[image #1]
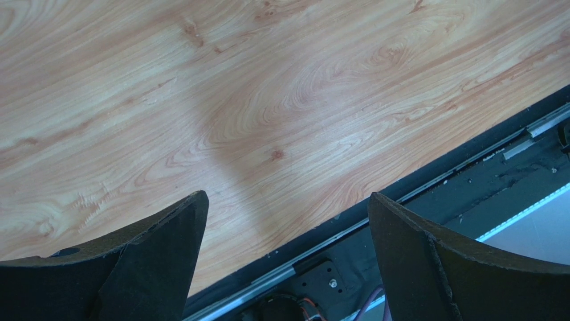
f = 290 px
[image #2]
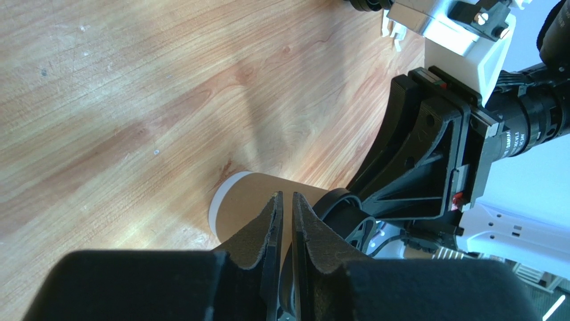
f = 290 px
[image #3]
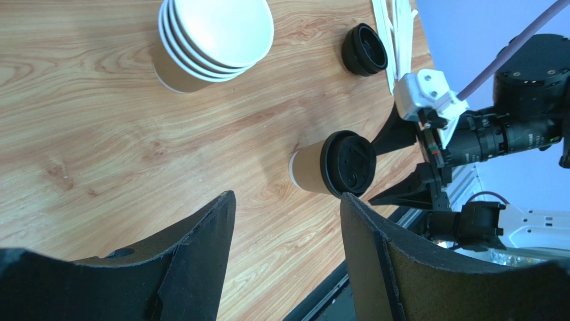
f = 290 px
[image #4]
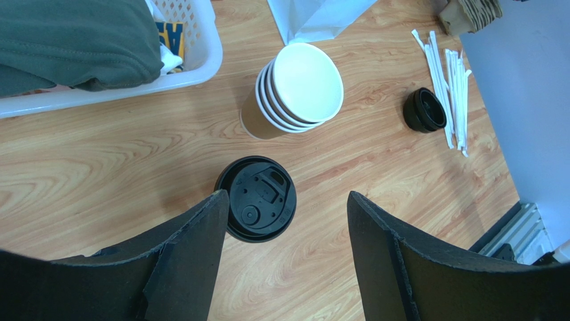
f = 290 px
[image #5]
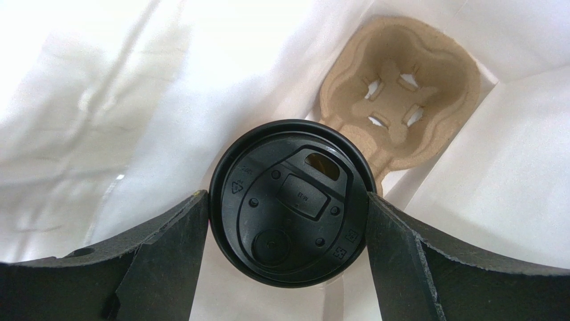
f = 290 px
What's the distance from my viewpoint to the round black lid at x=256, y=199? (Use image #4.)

~28.3 centimeters

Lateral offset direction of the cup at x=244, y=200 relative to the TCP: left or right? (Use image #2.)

left

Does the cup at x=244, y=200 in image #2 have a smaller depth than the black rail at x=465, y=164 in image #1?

yes

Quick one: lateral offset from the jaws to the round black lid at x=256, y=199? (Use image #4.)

left: 3.2 centimeters

